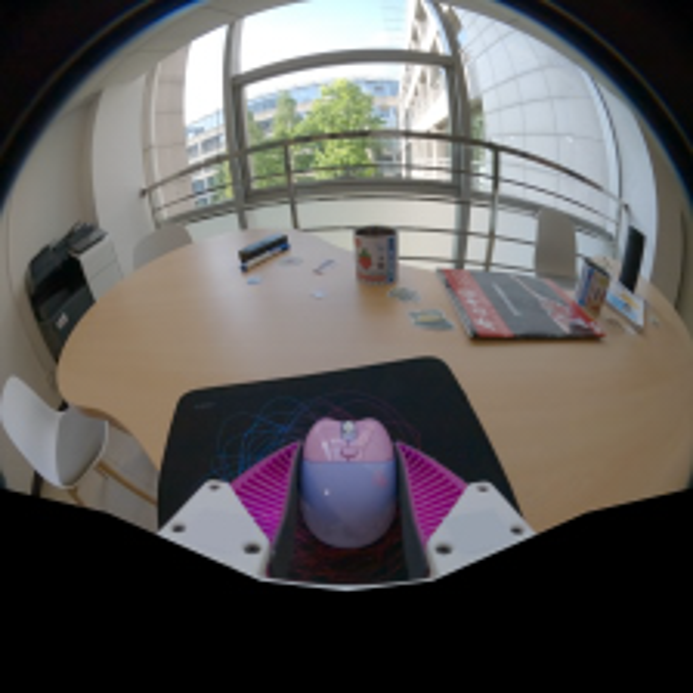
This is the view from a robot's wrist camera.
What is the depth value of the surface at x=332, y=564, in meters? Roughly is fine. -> 0.14
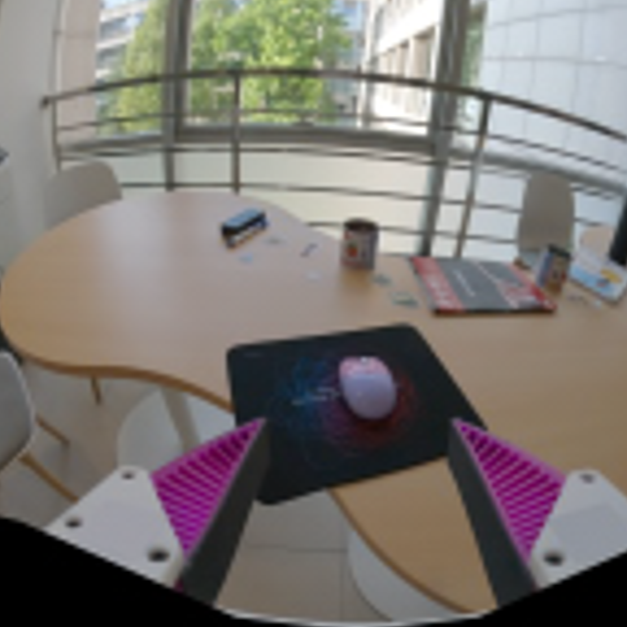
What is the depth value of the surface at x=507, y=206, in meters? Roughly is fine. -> 1.95
